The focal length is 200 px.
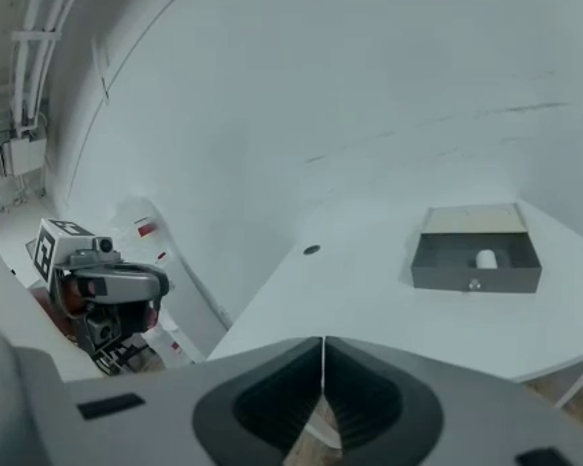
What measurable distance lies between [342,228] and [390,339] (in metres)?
0.505

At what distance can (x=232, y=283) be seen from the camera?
1.123 m

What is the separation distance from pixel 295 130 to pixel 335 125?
138 mm

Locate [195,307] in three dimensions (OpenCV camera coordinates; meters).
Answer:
(-0.614, 0.457, 1.197)

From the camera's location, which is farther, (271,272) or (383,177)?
(271,272)

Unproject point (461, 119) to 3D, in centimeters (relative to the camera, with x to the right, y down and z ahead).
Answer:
(49.2, -35.0, 43.1)

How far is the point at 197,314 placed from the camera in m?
1.202

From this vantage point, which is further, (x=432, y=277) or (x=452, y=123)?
(x=452, y=123)

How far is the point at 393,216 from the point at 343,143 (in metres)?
0.300

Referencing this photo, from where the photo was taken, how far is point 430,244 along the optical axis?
39.8cm

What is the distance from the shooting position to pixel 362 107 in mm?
542

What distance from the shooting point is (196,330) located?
1.174 meters

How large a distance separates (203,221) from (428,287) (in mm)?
985

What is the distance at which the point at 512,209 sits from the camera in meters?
0.295

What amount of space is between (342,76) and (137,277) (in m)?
0.693

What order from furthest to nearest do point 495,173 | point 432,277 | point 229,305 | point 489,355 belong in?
1. point 229,305
2. point 495,173
3. point 432,277
4. point 489,355

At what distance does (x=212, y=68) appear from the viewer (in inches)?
25.74

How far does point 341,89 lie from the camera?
54.1cm

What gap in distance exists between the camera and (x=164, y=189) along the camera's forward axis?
101.5 centimetres

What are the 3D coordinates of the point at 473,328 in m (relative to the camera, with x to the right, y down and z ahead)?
(0.265, 0.144, 0.208)

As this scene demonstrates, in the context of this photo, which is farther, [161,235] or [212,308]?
[212,308]

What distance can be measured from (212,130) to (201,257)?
68.2 centimetres

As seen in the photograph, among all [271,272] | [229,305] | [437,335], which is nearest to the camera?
[437,335]
